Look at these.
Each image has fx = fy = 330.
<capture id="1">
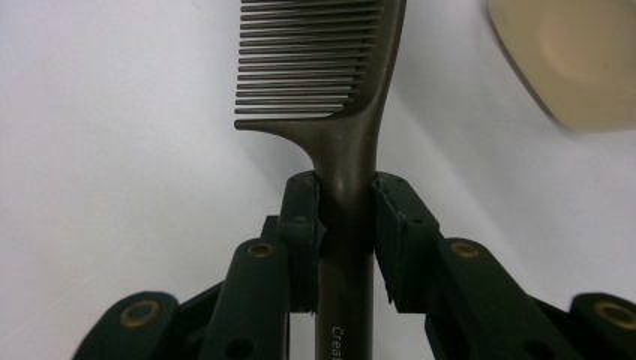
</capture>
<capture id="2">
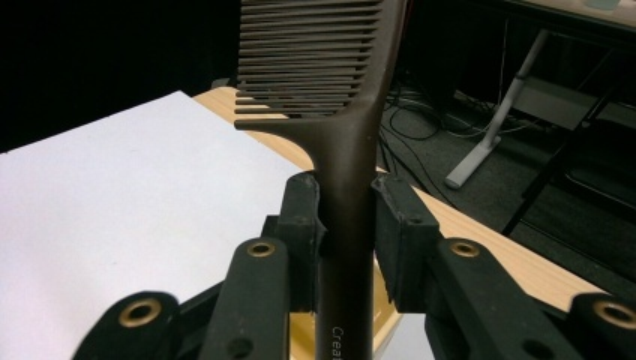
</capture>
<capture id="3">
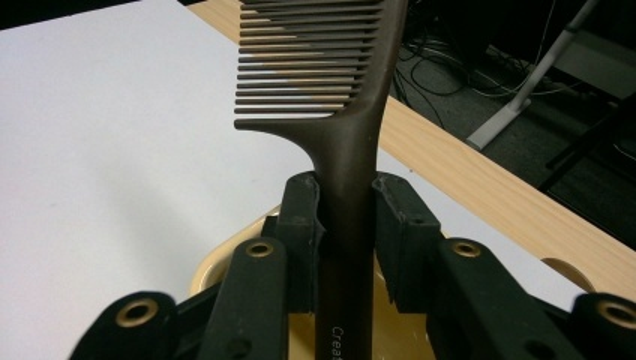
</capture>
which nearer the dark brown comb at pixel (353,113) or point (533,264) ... the dark brown comb at pixel (353,113)
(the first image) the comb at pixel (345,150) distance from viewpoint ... 3 in
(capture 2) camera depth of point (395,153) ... 63 in
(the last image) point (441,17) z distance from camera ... 65 in
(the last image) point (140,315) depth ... 2 in
